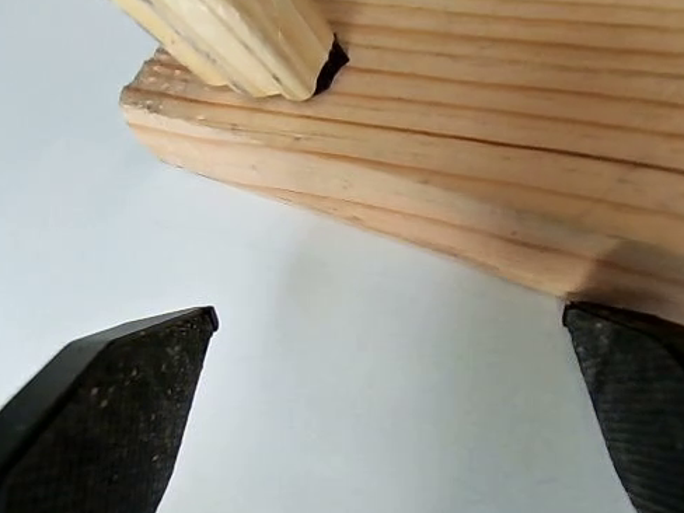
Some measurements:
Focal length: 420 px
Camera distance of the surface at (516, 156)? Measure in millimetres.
86 mm
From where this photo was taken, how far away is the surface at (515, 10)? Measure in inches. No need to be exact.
4 in
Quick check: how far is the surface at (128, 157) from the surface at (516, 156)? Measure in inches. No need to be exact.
6 in
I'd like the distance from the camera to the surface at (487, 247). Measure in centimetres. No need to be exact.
10 cm
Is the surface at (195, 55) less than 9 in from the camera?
yes
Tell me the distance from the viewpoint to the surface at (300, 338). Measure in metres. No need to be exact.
0.11 m
